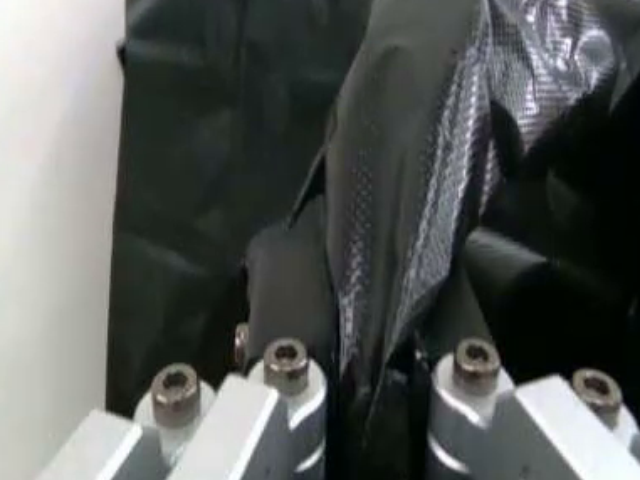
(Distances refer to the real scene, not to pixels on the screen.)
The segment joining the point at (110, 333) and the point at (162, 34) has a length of 14.7 centimetres.
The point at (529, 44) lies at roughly 11.2 centimetres from the camera.
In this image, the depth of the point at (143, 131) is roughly 33.4 centimetres.
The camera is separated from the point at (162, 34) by 33.1 centimetres.
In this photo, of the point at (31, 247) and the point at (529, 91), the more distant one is the point at (31, 247).
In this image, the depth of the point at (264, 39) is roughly 37.4 centimetres.
